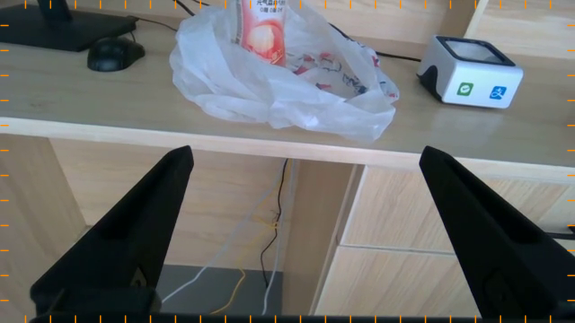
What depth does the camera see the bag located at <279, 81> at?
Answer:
9.2 inches.
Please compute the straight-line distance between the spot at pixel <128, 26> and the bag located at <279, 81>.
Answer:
18.5 inches.
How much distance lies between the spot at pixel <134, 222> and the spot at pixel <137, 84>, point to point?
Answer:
14.1 inches.
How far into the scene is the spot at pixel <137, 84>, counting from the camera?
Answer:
15.1 inches.
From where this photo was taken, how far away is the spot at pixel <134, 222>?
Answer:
3.2 inches.
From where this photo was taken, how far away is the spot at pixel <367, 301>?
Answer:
19.4 inches.
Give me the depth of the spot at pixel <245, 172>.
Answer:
36.1 inches.
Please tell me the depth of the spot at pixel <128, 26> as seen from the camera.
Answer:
21.7 inches.
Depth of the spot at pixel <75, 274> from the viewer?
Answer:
2.6 inches.
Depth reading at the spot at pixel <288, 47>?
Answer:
19.5 inches.
